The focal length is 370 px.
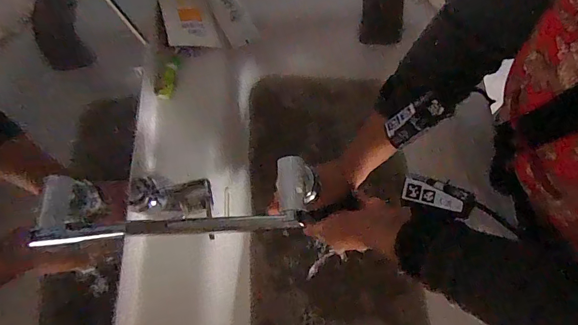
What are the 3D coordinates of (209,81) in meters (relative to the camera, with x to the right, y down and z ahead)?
(-0.123, -0.130, 0.601)

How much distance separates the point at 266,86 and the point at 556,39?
46.2 cm

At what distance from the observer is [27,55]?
64.9 cm

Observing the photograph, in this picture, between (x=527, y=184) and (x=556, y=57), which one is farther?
(x=527, y=184)

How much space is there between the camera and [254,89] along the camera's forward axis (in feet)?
2.055

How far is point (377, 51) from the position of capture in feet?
2.039

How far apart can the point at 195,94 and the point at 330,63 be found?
0.231m

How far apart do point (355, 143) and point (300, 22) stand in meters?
0.257

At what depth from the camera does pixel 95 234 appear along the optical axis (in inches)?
14.75

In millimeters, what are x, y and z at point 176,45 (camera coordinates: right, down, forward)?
(-165, -176, 568)

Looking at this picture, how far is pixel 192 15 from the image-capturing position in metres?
0.601

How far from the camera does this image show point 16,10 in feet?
2.054

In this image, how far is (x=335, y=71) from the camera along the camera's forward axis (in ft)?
2.107

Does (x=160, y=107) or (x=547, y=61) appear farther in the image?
(x=160, y=107)

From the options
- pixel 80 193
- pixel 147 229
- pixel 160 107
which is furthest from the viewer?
pixel 160 107

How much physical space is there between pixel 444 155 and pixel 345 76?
21.9 centimetres

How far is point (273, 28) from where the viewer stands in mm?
602

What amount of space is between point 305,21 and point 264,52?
0.087 m

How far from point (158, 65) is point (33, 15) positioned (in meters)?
0.251

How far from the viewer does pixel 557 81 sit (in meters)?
0.223

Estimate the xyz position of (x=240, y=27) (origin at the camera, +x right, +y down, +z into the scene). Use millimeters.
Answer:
(-75, -216, 596)

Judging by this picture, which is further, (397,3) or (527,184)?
(397,3)

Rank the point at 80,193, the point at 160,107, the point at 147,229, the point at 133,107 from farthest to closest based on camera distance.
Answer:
the point at 133,107
the point at 160,107
the point at 80,193
the point at 147,229
